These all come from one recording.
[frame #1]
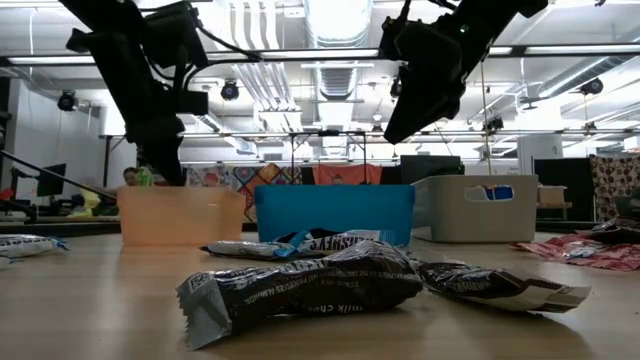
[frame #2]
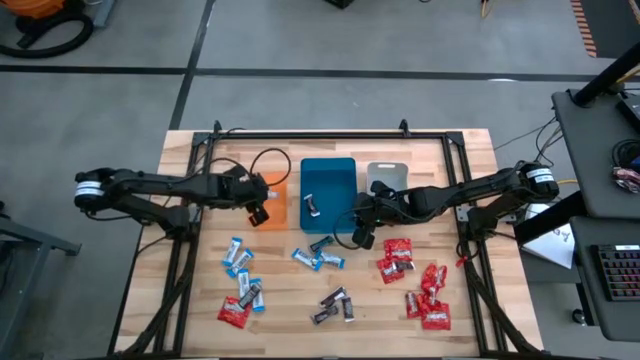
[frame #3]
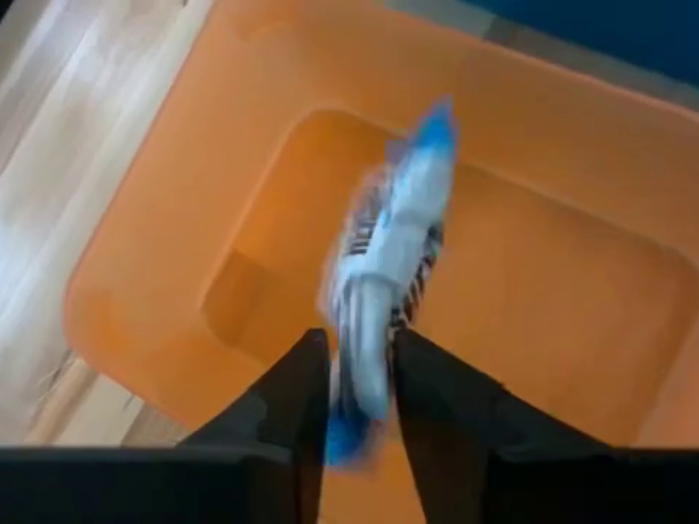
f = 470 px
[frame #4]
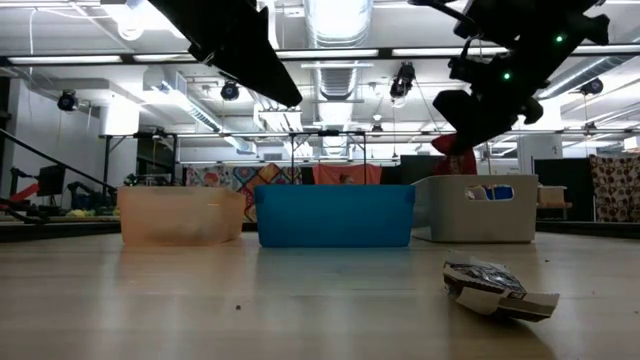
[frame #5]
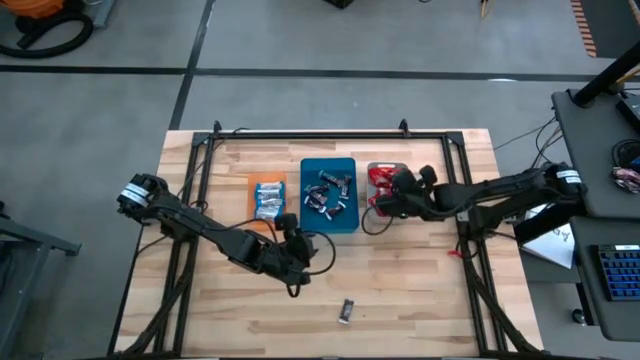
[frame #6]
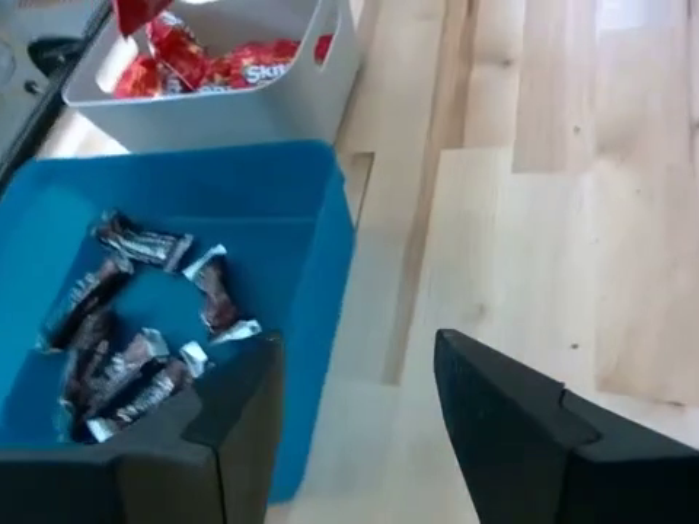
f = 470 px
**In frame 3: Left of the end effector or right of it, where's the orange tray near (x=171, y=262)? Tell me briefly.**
Left, I think.

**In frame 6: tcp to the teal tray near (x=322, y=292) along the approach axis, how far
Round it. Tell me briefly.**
Approx. 12 centimetres.

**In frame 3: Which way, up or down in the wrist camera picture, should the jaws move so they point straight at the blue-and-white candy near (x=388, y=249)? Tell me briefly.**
In the picture, up.

